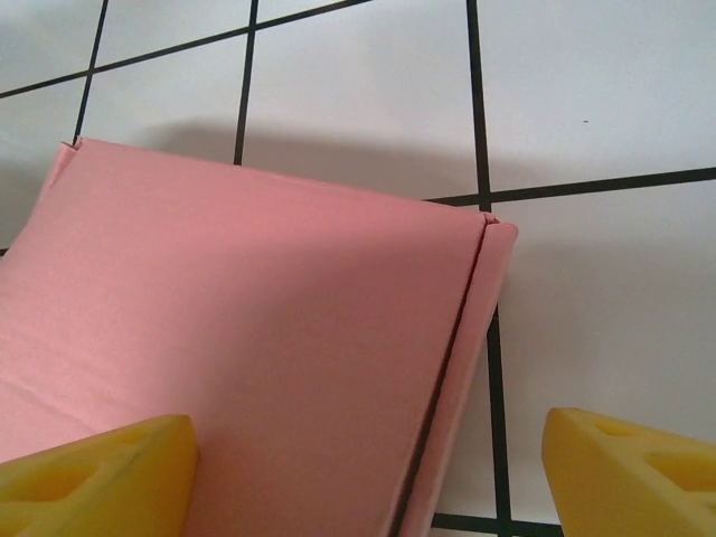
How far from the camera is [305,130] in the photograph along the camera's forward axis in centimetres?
18.1

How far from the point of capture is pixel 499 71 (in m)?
0.161

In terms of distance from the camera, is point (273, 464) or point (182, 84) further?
point (182, 84)

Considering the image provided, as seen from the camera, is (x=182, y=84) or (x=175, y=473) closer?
(x=175, y=473)

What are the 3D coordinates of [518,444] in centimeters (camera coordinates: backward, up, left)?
(-12.7, -5.0, -4.7)

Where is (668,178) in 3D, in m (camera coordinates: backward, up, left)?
(-0.133, 0.029, -0.095)

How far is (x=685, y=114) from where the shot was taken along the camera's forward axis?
137 millimetres

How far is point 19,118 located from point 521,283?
0.280 meters

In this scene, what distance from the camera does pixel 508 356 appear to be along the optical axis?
134 millimetres

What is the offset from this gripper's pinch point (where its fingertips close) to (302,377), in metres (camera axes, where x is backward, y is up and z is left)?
(-0.007, 0.011, 0.015)

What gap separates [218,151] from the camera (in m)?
0.193

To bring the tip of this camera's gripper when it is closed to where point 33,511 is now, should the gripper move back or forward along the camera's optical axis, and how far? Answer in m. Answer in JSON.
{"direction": "back", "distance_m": 0.034}

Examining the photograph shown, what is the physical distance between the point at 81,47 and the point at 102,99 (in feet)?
0.151

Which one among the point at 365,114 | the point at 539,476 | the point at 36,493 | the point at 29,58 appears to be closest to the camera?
the point at 36,493

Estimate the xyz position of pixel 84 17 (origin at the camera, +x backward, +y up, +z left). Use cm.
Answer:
(-25.3, 14.8, 15.8)

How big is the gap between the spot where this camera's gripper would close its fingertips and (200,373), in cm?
4.3

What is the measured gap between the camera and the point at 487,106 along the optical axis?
158mm

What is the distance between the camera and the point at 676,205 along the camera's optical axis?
0.428 ft

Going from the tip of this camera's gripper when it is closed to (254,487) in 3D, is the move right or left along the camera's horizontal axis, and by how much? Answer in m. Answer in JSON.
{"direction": "left", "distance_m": 0.024}

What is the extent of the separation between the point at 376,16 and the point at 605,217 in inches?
4.91

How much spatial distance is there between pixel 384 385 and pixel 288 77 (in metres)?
0.150

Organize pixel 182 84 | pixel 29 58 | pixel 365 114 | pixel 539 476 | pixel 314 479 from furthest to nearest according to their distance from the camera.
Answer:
pixel 29 58, pixel 182 84, pixel 365 114, pixel 539 476, pixel 314 479

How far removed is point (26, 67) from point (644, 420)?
0.346 metres

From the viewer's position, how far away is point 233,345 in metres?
0.108

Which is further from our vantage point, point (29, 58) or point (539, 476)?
point (29, 58)

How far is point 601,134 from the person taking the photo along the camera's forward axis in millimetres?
143

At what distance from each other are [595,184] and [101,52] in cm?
25.5
